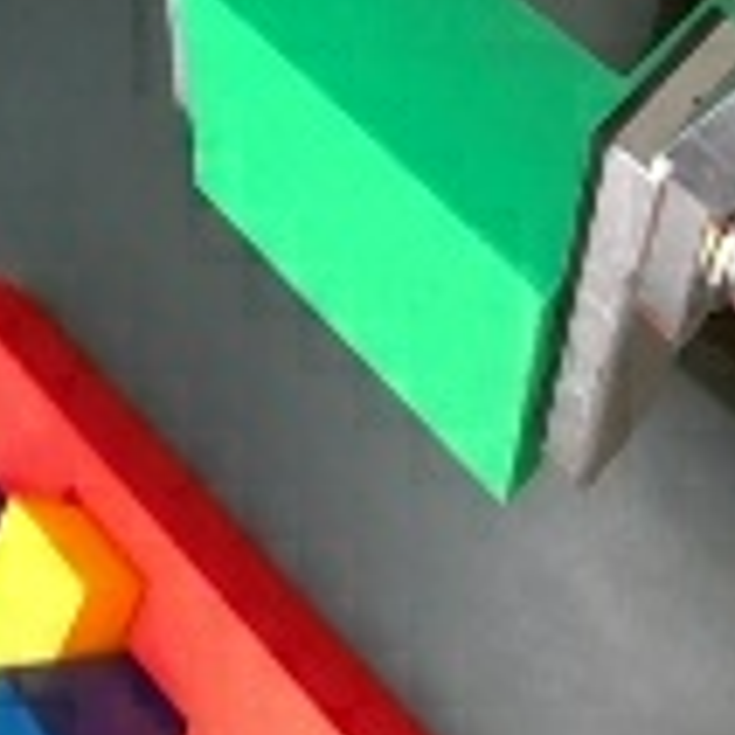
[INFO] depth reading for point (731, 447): 0.325 m
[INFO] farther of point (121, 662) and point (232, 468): point (232, 468)
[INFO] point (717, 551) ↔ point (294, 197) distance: 0.211 m
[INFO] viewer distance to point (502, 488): 0.148 m
